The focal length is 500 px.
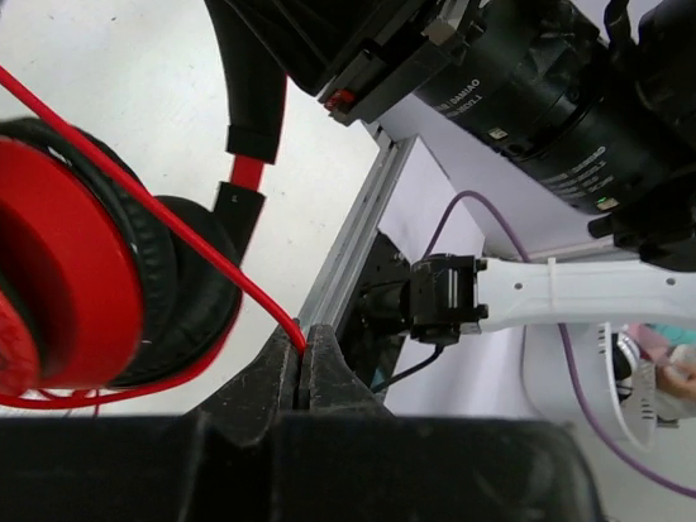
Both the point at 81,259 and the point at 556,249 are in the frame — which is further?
the point at 556,249

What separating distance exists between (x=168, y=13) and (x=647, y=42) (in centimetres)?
41.7

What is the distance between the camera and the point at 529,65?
17.3 centimetres

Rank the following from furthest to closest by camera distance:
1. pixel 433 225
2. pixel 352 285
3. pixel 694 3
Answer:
1. pixel 433 225
2. pixel 352 285
3. pixel 694 3

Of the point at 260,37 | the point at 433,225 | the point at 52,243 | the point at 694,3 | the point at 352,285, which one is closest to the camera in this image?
the point at 52,243

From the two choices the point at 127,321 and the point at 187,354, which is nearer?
the point at 127,321

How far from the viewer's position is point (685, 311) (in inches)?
16.50

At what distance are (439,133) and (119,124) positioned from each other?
45.3 cm

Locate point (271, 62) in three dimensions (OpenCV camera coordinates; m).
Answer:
(-0.033, -0.086, 0.218)

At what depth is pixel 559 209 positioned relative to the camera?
74.5 centimetres

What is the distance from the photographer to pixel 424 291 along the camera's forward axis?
1.658ft

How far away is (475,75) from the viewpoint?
0.17 meters

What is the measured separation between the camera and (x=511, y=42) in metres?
0.17

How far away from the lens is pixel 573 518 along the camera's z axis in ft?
0.10

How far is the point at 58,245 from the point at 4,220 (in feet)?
0.05

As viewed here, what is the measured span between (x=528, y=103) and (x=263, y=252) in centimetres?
35.0

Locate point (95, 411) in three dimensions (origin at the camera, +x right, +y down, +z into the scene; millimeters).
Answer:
(-178, 107, 338)

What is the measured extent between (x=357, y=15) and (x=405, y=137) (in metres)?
0.58

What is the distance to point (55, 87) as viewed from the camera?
0.36 meters

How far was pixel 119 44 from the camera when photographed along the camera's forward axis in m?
0.41

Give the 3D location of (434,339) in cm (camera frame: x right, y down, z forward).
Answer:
(8.7, 8.0, 50.4)

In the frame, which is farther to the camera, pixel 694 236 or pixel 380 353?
pixel 380 353

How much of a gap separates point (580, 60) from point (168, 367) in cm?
19.1
